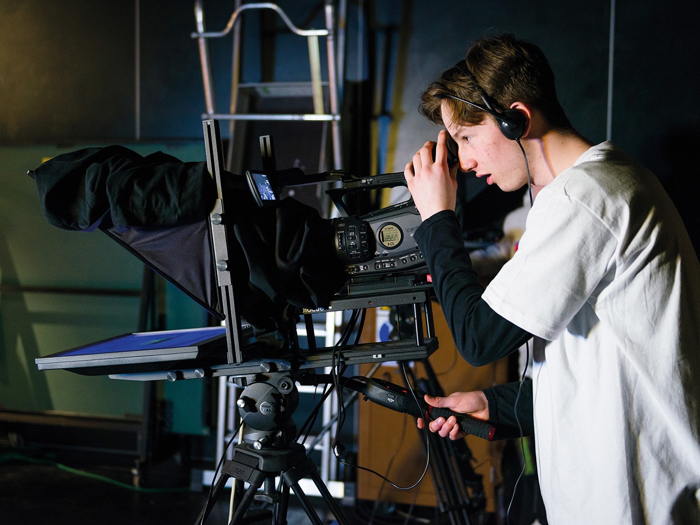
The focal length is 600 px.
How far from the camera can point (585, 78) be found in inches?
98.7

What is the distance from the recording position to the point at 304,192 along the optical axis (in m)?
2.43

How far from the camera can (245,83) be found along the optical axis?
2.77 meters

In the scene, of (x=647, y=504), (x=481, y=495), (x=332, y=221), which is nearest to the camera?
(x=647, y=504)

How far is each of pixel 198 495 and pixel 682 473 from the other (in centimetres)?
220

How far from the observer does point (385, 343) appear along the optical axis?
44.2 inches

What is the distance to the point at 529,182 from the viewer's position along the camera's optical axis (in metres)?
1.02

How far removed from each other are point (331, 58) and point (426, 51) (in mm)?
469

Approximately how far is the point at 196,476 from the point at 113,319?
0.80 meters

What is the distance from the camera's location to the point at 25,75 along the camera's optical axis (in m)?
3.02

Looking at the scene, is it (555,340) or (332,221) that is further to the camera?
(332,221)

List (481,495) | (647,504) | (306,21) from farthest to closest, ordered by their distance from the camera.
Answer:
(306,21)
(481,495)
(647,504)

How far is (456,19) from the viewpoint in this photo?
2.62 metres

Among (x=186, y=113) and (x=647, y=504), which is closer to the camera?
(x=647, y=504)

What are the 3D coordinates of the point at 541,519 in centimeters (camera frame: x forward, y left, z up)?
(200, -63, -85)

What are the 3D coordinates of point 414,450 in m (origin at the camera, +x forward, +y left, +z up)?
(2.38, -0.25, -0.74)

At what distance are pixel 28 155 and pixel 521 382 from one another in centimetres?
262

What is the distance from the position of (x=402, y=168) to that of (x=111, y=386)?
1.66m

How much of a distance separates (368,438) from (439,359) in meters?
0.42

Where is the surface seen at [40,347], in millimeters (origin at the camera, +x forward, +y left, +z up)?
(2834, 1462, -404)

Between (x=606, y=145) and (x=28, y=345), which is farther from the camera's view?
(x=28, y=345)

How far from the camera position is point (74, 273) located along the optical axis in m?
2.81

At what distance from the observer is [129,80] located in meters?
2.93
